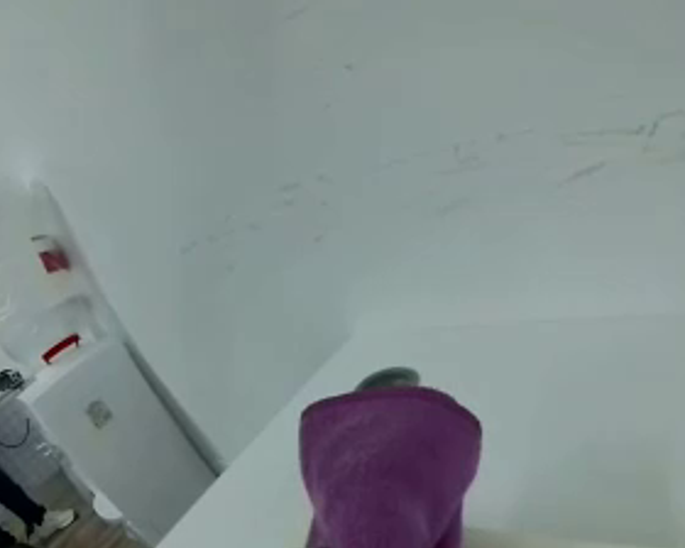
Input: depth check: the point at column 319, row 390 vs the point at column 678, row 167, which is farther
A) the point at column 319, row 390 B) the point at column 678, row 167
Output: A)
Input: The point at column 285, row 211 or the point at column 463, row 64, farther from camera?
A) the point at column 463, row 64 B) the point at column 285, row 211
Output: B)
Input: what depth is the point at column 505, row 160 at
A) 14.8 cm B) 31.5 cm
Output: B)
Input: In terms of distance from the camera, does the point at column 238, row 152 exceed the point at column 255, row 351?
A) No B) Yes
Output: A)
